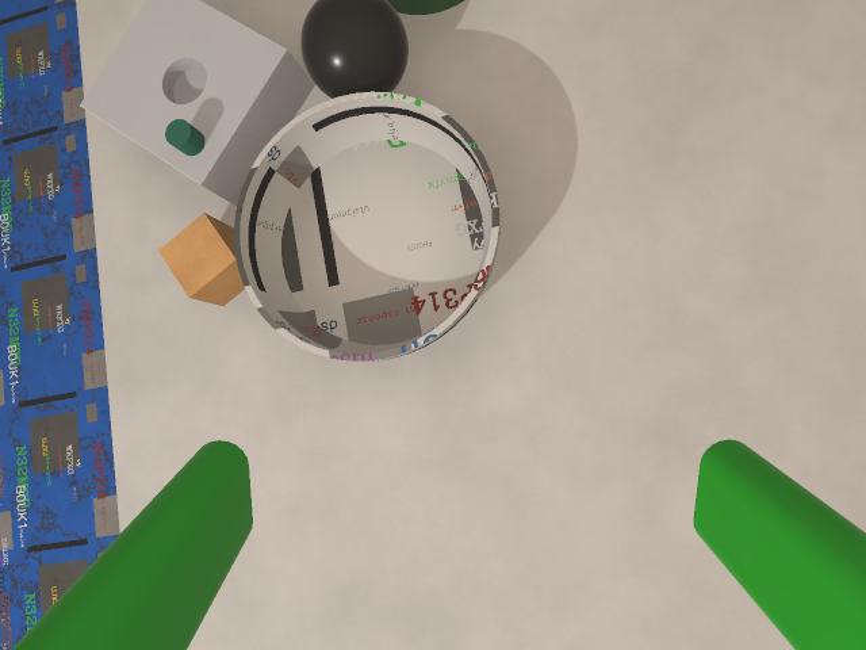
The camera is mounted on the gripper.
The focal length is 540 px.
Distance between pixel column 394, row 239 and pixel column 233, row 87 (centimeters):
12 cm
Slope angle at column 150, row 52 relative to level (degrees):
0 degrees
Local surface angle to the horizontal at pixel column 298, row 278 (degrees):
0 degrees
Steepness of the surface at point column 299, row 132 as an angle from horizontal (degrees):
87 degrees
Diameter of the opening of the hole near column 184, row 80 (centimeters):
3 cm
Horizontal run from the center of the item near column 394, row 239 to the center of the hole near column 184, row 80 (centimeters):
13 cm
